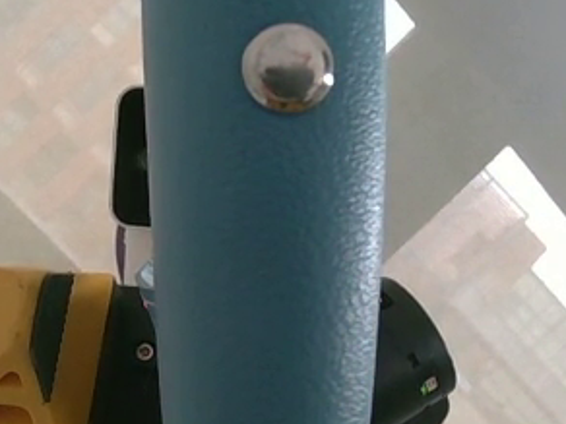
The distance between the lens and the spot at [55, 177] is 0.744 meters.
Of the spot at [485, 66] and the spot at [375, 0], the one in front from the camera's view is the spot at [375, 0].
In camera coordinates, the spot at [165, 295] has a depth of 0.060 meters.
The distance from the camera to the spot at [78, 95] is 0.742 meters.
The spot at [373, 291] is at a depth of 0.061 meters.
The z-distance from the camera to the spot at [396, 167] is 0.789 meters.
